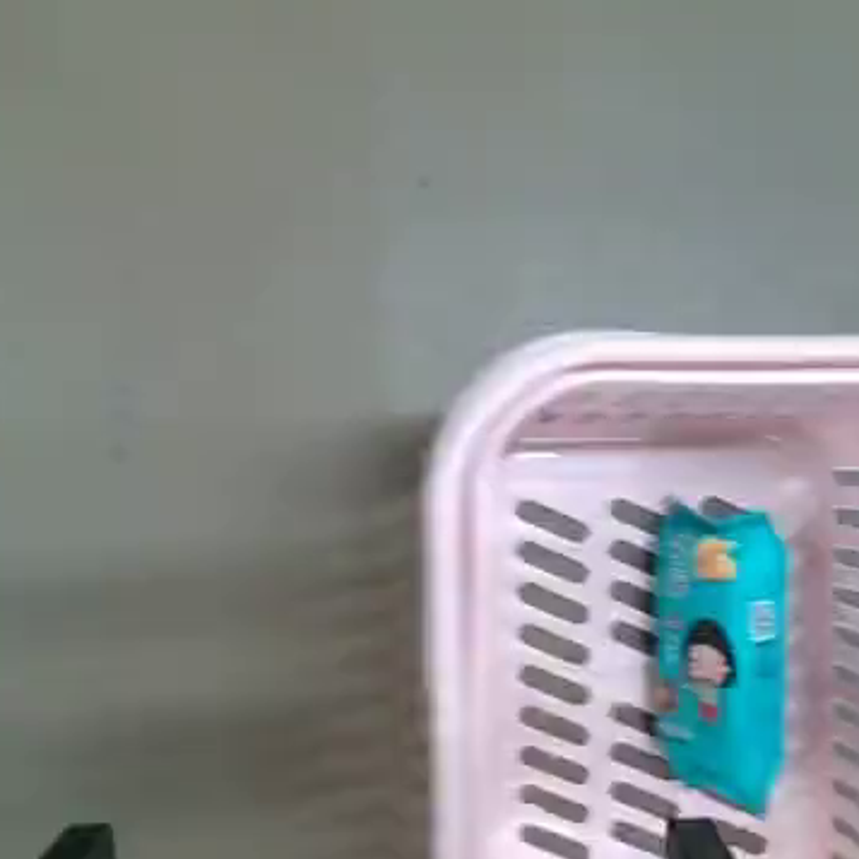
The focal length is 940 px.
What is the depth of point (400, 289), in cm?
39.9
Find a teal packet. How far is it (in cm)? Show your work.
Location: (723, 557)
Opposite edges: (658, 656), (783, 658)
Apparent size = sqrt((783 - 658)^2 + (658 - 656)^2) = 125 px
Real size ≈ 5.0 cm
Distance from the camera = focal length * real size / apparent size = 940 * 5.0 / 125 = 37.6 cm
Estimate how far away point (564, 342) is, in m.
0.256
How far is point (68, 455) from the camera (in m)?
0.394
